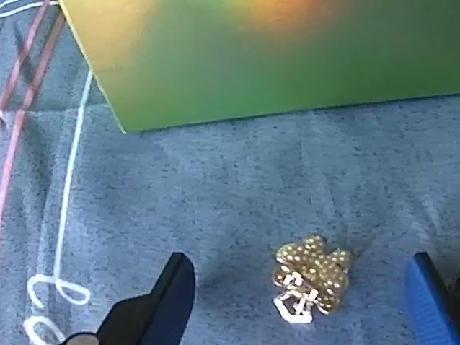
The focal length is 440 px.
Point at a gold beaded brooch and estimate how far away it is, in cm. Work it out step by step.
Pixel: (312, 284)
Opposite edges: (271, 274), (346, 285)
Size in pixels = sqrt((346 - 271)^2 + (285 - 274)^2) = 76 px
Real size: about 2.1 cm
Distance = focal length * real size / size in pixels = 440 * 2.1 / 76 = 12.2 cm
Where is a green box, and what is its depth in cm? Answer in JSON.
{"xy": [369, 27], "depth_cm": 13.3}
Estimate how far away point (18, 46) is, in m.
0.202
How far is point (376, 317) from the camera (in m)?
0.121
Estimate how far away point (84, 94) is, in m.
0.178
